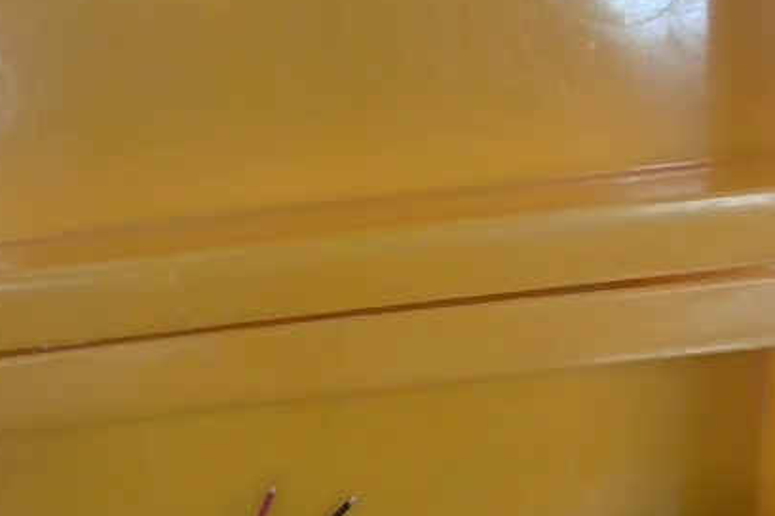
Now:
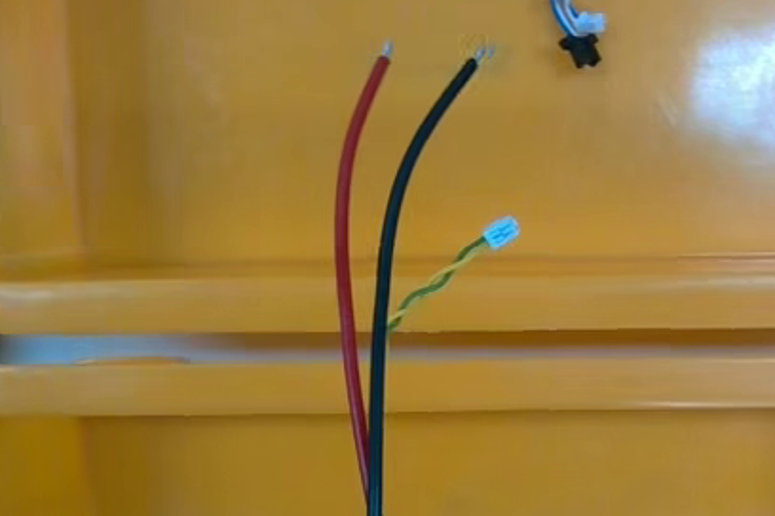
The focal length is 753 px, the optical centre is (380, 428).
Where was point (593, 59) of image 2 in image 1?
out of view
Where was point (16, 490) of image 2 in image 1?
out of view
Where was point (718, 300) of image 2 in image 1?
[468, 257]
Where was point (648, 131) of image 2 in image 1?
[403, 23]
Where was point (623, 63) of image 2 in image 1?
out of view
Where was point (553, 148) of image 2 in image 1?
[280, 59]
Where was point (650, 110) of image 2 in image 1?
out of view
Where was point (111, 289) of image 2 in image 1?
out of view
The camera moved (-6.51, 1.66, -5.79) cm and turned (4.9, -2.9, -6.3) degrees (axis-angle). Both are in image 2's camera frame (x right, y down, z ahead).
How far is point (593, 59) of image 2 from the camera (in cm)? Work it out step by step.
Match in image 1: out of view, so can't triangulate
Depth by eye ≈ 24.3 cm
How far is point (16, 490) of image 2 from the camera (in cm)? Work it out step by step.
Match in image 1: out of view, so can't triangulate
Depth by eye ≈ 23.7 cm
